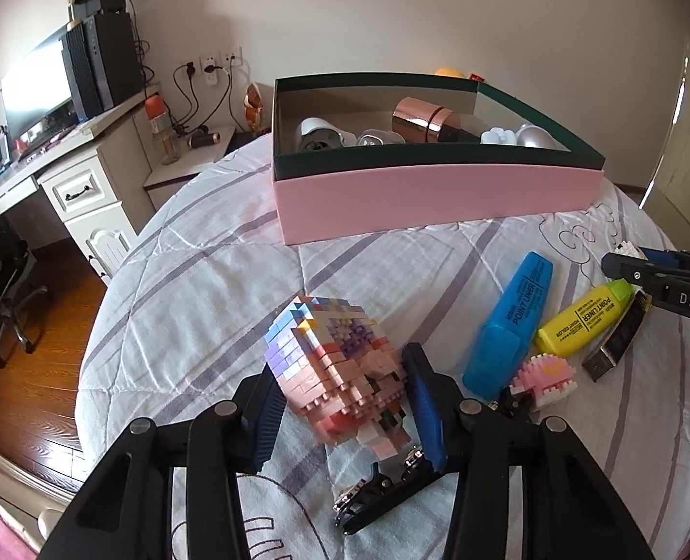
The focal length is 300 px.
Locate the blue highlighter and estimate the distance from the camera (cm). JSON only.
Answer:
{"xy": [512, 323], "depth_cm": 12.3}

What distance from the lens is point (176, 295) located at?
0.15 meters

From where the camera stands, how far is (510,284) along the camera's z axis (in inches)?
5.67

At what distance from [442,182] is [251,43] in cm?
114.6

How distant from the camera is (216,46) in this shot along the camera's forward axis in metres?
0.80

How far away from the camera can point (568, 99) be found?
3.653ft

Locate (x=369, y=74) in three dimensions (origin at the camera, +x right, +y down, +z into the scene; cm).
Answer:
(3.0, -24.8, 29.9)

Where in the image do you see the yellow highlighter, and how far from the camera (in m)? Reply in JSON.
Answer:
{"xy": [587, 316], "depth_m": 0.124}

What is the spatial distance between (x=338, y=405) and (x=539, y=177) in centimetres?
20.4

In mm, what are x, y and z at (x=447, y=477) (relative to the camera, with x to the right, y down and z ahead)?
(39, 76, 91)

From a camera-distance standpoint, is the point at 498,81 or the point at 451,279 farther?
the point at 498,81

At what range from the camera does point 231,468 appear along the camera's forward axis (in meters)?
0.06

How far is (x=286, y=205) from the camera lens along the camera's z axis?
0.16m

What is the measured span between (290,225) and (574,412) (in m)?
0.18

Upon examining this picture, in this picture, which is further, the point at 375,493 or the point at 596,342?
the point at 596,342

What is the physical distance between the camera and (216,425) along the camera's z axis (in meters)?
0.07

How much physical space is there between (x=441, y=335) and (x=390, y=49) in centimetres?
125.6

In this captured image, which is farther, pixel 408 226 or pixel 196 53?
pixel 196 53

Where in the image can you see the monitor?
(37, 86)

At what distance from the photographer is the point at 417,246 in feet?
0.58
